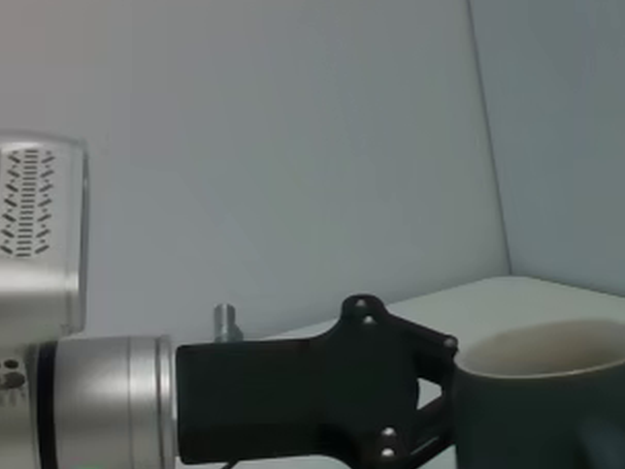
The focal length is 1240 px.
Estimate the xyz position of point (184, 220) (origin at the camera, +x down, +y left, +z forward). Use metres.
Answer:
(-0.010, 0.093, 0.936)

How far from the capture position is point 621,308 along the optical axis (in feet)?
2.790

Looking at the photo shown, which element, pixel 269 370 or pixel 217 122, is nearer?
pixel 269 370

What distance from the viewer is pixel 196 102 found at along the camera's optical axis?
93.1 centimetres

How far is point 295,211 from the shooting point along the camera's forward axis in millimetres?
965

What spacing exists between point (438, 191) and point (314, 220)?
10.8 cm

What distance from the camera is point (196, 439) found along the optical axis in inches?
19.02

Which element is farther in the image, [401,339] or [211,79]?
[211,79]

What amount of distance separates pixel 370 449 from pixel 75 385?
113 mm

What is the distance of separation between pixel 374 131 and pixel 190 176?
0.150 metres

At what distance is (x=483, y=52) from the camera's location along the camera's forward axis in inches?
38.96

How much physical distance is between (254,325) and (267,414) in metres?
0.482

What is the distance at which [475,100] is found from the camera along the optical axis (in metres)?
1.010

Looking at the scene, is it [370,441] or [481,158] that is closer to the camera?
[370,441]

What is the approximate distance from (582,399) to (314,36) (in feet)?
1.869

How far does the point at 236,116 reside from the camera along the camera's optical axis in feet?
3.090

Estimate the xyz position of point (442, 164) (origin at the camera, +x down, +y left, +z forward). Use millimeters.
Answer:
(-57, -105, 1005)

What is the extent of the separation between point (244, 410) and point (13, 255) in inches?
4.02

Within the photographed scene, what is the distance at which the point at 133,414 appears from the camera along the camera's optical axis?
480 mm

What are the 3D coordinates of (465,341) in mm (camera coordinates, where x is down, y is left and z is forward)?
(73, -103, 837)

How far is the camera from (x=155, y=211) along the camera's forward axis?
0.928m
